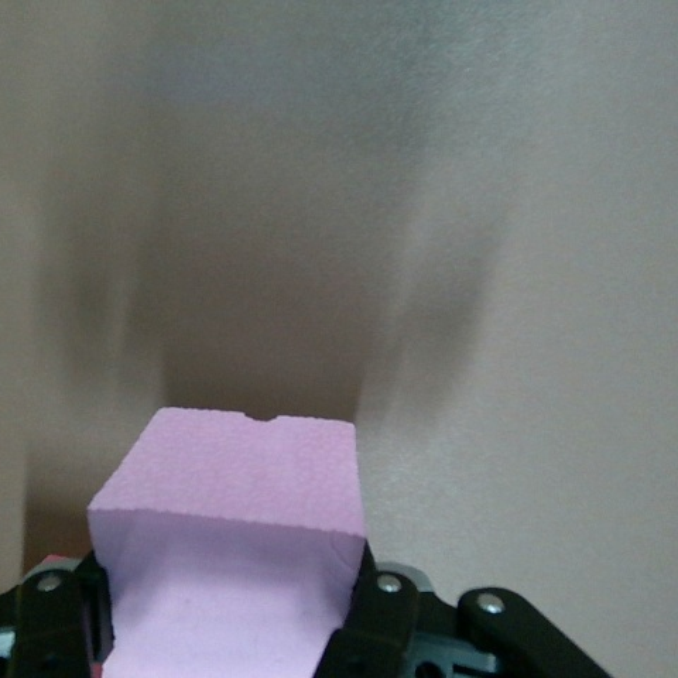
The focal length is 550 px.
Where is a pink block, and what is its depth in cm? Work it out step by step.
Location: (229, 526)
Opposite edges: (93, 543), (363, 543)
Size in pixels = 363 − 93 = 270 px
Physical size ≈ 5.9 cm
Depth = focal length × physical size ÷ size in pixels = 550 × 5.9 ÷ 270 = 12.0 cm
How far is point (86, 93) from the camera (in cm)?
17.3
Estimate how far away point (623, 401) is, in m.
0.172
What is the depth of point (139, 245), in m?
0.180
